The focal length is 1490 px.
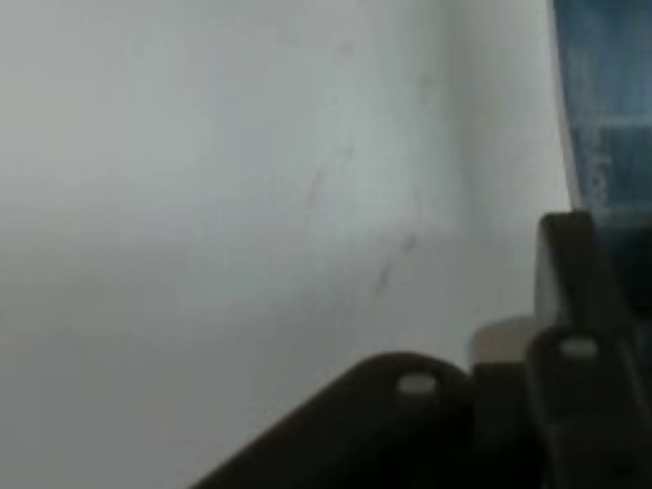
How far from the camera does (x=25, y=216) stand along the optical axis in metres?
0.272

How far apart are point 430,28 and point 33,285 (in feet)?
0.278

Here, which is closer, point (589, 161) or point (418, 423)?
point (418, 423)

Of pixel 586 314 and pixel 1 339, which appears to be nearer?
pixel 586 314

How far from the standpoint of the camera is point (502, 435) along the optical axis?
14.4cm

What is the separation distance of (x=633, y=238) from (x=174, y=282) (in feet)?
0.330

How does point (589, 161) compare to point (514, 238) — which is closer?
point (589, 161)

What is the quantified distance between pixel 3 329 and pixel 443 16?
0.097 meters

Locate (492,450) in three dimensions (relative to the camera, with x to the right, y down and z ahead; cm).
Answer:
(1.6, 1.9, 14.3)

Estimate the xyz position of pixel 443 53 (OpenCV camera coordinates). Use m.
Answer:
(0.020, -0.033, 0.258)

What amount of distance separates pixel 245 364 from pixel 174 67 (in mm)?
54

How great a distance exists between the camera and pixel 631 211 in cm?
19.2

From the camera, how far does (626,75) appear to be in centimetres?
19.1

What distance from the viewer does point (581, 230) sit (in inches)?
7.33

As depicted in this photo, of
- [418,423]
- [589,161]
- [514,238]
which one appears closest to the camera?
[418,423]

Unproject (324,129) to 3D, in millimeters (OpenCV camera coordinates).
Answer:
(0, -20, 262)

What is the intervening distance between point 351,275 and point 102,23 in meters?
0.064

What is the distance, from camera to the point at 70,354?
0.888ft

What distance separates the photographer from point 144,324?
0.268m

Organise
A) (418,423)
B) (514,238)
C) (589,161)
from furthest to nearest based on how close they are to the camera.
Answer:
(514,238), (589,161), (418,423)

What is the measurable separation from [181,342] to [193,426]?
0.048 ft

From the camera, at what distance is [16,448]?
27.3 centimetres

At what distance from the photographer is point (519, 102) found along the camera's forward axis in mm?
255
